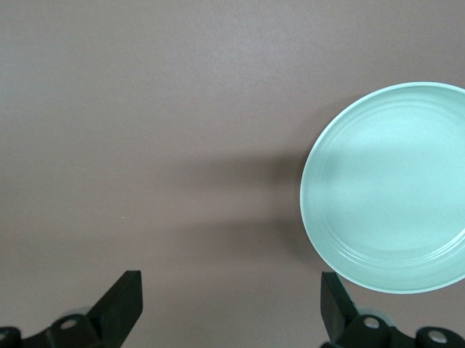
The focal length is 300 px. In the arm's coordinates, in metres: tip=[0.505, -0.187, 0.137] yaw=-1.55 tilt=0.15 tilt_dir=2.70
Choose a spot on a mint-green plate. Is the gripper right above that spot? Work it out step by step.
Mint-green plate: pixel (401, 180)
Where the gripper would land: (250, 193)
Gap right in the image ≈ 0.145 m
Gap up in the image ≈ 0.014 m
Image right, in the arm's axes = (cos(yaw), sin(yaw)) = (cos(-1.55), sin(-1.55)) = (0.021, -1.000)
Image up, in the arm's axes = (-sin(yaw), cos(yaw)) = (1.000, 0.021)
Move = gap right * image right + gap up * image up = 0.145 * (0.021, -1.000) + 0.014 * (1.000, 0.021) = (0.017, -0.145) m
Goal = tip + move = (0.505, -0.187) + (0.017, -0.145) = (0.522, -0.332) m
Distance to move = sqrt(0.017^2 + (-0.145)^2) = 0.146 m
Lined up (within 0.02 m)? 0.146 >= 0.02, so no
